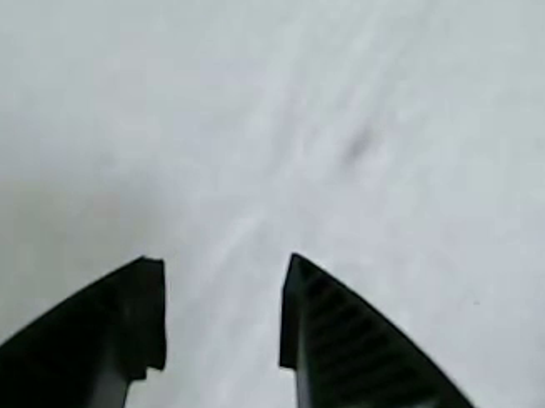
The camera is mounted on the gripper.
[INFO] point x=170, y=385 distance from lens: 6.7 inches
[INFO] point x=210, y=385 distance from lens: 6.8 inches
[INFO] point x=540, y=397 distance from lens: 7.2 inches
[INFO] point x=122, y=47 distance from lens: 8.1 inches
